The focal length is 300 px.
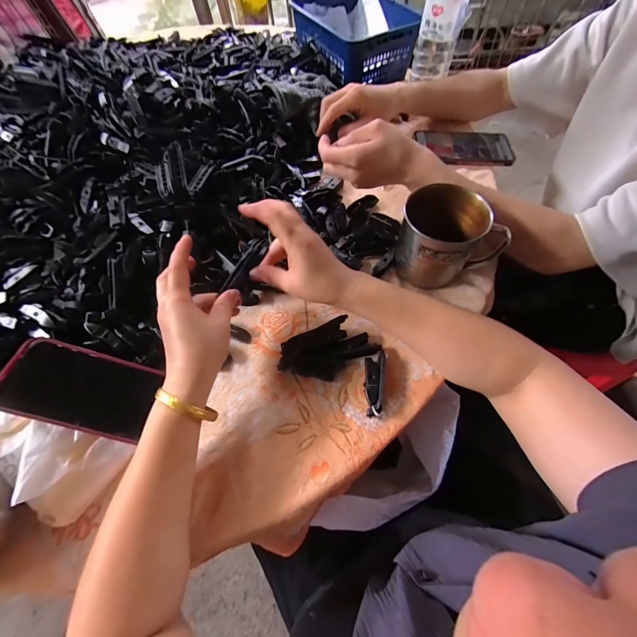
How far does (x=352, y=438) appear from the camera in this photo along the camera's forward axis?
0.32 metres

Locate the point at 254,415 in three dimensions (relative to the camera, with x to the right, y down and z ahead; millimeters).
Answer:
(-70, 107, 330)

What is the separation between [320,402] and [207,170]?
1.096ft

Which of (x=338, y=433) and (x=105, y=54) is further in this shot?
(x=105, y=54)

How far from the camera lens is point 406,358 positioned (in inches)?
13.84

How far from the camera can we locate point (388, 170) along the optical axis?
1.264 feet

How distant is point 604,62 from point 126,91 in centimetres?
66.5

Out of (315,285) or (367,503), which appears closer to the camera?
(315,285)

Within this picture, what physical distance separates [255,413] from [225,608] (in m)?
0.86

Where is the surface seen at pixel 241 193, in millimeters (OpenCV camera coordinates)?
(-107, -174, 417)

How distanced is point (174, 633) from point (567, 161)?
0.77 m

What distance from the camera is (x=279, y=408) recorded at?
13.09 inches

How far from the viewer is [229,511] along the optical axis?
29.2 centimetres

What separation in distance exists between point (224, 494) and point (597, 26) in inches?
28.89

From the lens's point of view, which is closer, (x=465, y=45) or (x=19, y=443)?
(x=19, y=443)

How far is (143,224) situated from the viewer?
36.5 cm

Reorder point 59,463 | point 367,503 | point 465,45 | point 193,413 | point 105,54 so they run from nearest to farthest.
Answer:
1. point 193,413
2. point 59,463
3. point 367,503
4. point 105,54
5. point 465,45

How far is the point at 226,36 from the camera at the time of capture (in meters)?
0.68

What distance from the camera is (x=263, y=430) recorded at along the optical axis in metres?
0.32

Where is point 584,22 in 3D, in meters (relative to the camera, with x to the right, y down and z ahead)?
(0.358, -0.400, 0.404)

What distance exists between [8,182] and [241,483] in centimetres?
51.7

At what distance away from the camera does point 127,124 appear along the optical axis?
430mm

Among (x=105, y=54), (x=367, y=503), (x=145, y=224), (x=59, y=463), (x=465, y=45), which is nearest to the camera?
(x=59, y=463)
